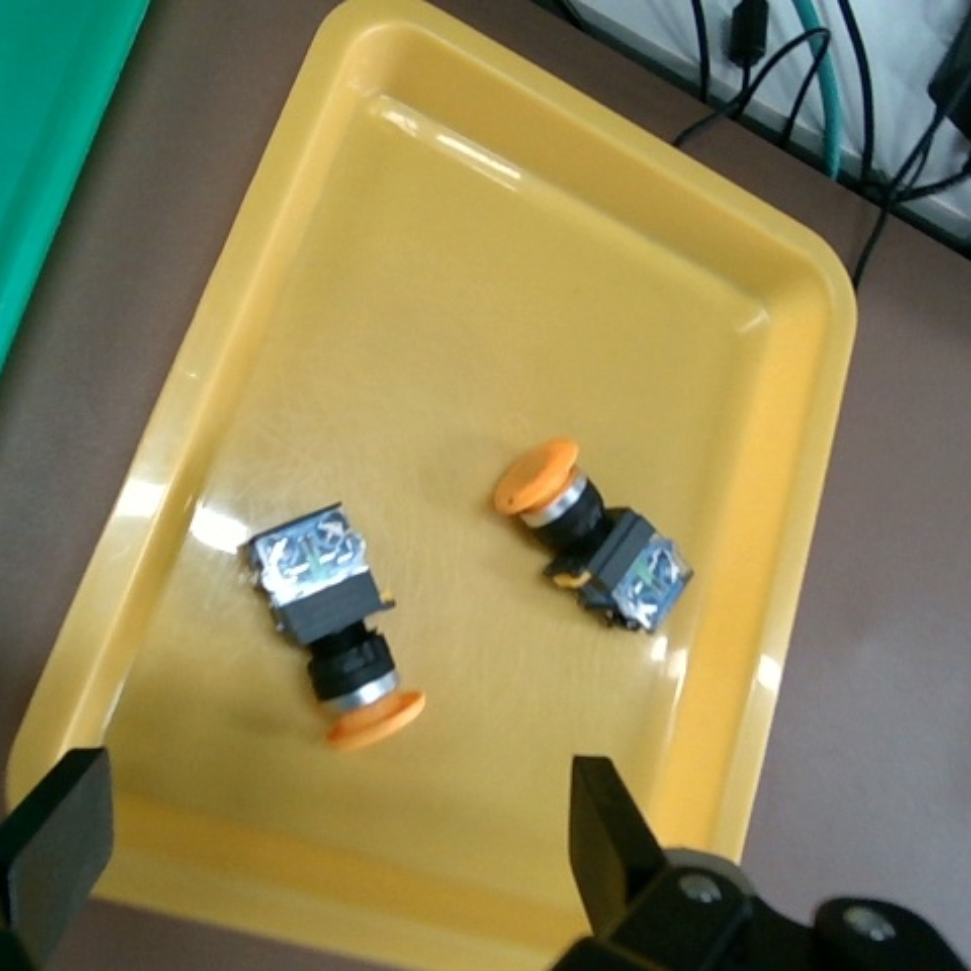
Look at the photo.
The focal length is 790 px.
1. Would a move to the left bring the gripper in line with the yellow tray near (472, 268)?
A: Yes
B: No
B
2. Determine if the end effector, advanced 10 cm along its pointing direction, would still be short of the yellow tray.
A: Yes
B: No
A
